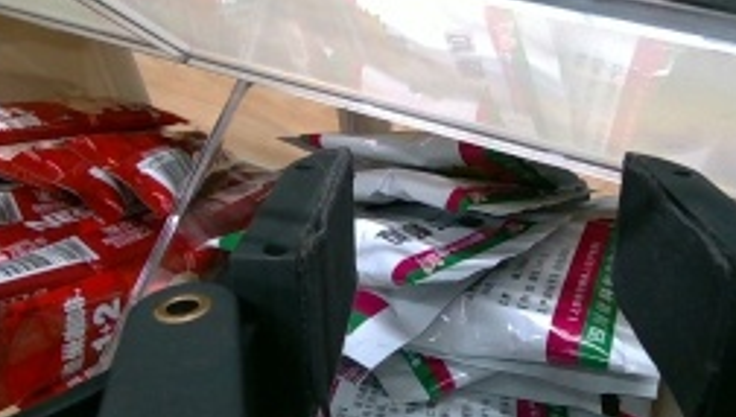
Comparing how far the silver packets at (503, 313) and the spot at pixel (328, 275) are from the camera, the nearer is the spot at pixel (328, 275).
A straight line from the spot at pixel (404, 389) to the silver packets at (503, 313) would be three centimetres long.
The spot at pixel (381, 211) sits seventeen centimetres from the camera.
